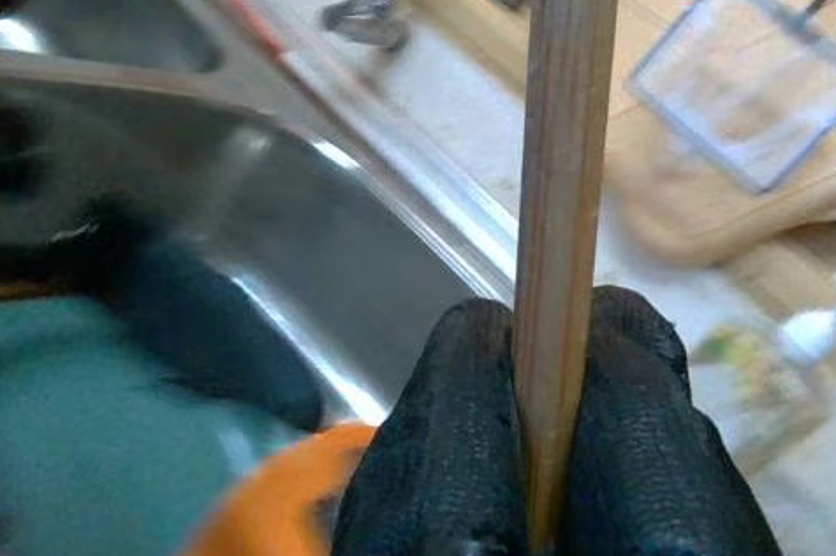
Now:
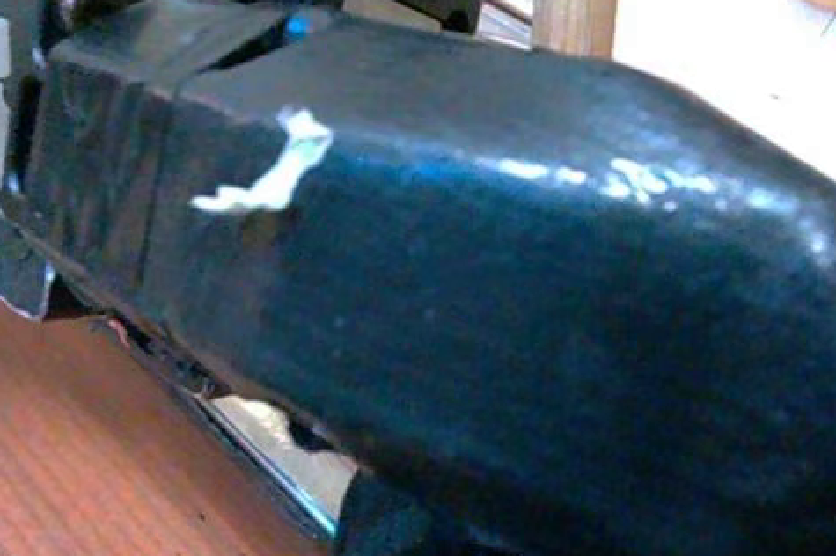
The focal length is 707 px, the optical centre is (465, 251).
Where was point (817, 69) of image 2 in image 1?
hidden
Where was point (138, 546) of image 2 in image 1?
out of view
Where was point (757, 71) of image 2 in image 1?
hidden
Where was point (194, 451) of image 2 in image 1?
out of view
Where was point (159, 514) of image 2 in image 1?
out of view
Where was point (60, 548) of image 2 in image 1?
out of view
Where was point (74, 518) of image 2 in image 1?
out of view
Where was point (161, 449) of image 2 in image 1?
out of view
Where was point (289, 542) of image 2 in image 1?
out of view
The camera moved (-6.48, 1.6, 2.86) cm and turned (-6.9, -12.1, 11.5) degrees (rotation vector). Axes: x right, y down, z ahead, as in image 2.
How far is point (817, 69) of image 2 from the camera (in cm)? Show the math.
Same point in image 1: hidden, so can't triangulate
Depth ≈ 52.5 cm
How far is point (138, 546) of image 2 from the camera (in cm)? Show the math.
Same point in image 1: out of view, so can't triangulate
Depth ≈ 16.9 cm
